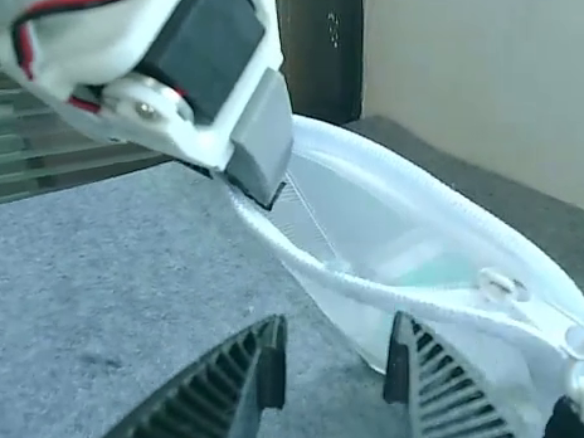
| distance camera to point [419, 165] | 24.4 inches. |
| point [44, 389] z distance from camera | 13.7 inches. |
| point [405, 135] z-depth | 27.7 inches. |
